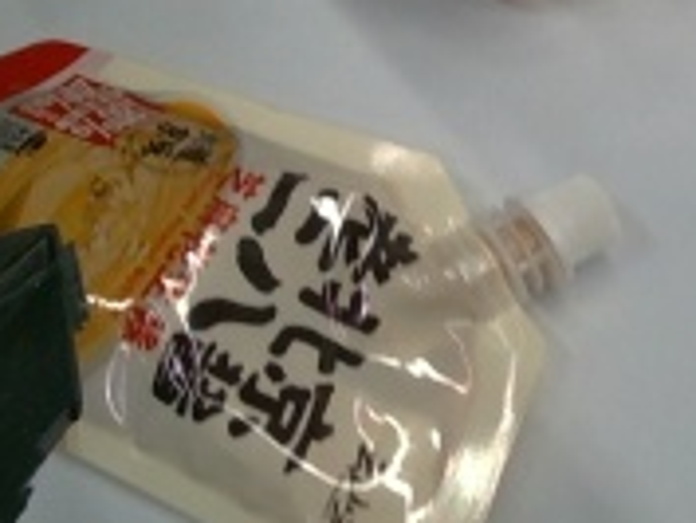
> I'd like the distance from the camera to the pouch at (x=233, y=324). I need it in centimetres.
17.4
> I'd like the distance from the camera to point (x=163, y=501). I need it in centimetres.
17.5
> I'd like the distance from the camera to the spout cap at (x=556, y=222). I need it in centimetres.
17.4
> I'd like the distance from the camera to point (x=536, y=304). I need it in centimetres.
18.4
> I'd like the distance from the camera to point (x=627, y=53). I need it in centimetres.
21.4
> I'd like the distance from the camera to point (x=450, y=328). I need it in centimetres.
17.4
